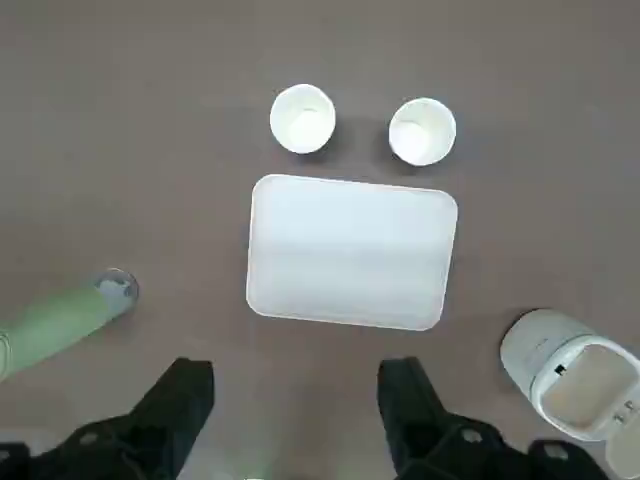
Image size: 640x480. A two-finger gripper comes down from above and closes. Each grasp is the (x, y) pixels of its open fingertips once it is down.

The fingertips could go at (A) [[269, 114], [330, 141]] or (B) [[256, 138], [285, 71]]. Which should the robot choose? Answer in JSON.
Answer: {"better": "A", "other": "slips"}

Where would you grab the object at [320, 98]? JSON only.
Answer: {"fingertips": [[274, 139], [334, 101]]}

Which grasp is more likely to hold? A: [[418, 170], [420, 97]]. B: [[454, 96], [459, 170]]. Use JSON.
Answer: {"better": "A", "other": "slips"}

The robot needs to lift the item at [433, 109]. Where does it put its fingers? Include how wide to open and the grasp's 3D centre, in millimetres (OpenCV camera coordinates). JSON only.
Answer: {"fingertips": [[403, 100], [432, 167]], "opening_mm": 90, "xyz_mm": [119, -138, 485]}

